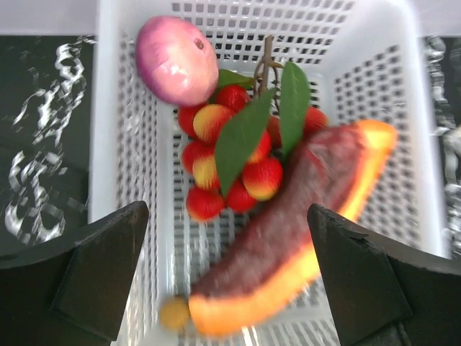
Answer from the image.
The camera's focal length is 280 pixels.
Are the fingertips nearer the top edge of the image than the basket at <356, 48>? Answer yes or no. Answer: No.
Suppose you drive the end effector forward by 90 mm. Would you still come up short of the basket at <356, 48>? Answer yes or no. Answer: yes
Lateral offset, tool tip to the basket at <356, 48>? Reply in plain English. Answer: Centering the tool tip on the basket at <356, 48> calls for a sideways translation of 0.123 m right.
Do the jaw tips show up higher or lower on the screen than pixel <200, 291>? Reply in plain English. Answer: The jaw tips are higher in the picture.
